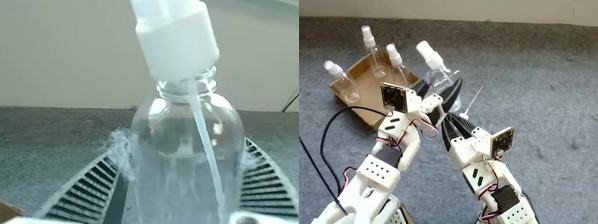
- camera-to-point (229, 82) distance (cm): 54.6
- Euclidean point (255, 56)–point (92, 80) (cm): 32.0
- depth to point (92, 80) (cm): 43.3
- point (43, 120) camera range (cm): 42.2
